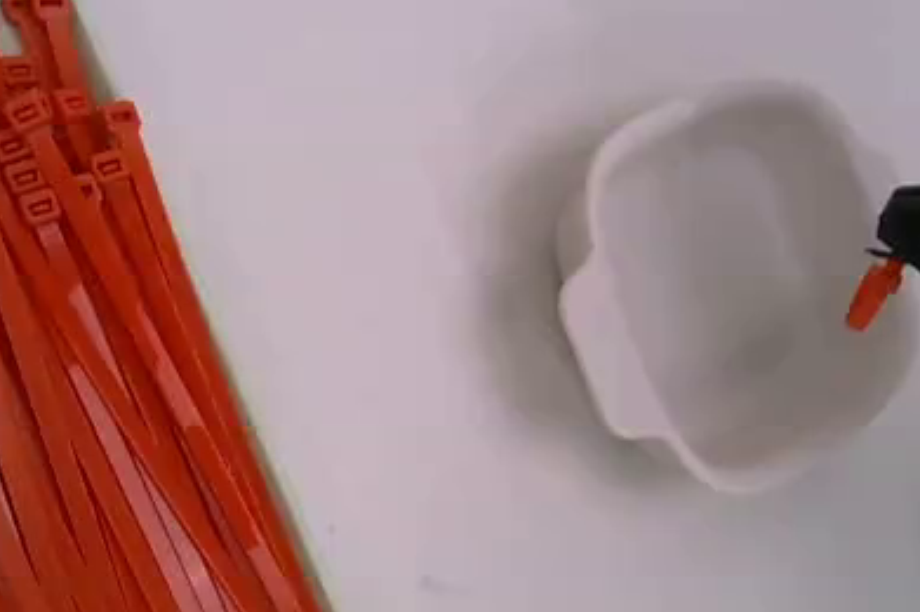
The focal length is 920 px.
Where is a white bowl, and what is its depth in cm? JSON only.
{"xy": [711, 243], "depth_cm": 40.2}
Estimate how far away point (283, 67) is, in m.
0.30
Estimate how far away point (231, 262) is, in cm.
27.6
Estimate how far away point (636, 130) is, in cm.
33.2
